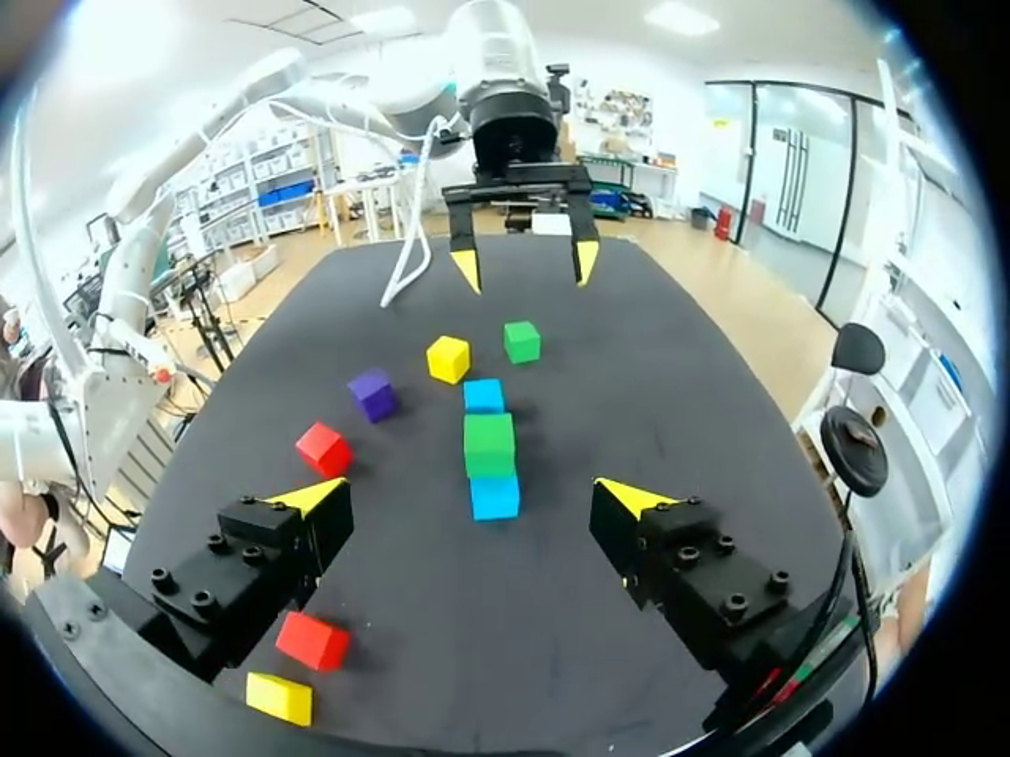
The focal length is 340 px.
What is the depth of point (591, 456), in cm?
25.0
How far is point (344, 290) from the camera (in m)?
0.495
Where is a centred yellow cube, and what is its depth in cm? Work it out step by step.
Location: (450, 354)
Edge pixels: (448, 336), (448, 382)
Apparent span = 382 - 336 = 46 px
Physical span: about 4.4 cm
Depth = focal length * physical span / apparent span = 340 * 4.4 / 46 = 32.5 cm
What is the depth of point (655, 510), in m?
0.071
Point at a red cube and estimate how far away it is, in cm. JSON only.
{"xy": [321, 448], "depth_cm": 22.6}
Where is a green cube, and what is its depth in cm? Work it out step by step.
Location: (490, 434)
Edge pixels: (490, 415), (490, 477)
Apparent span = 477 - 415 = 62 px
Physical span: about 3.9 cm
Depth = focal length * physical span / apparent span = 340 * 3.9 / 62 = 21.4 cm
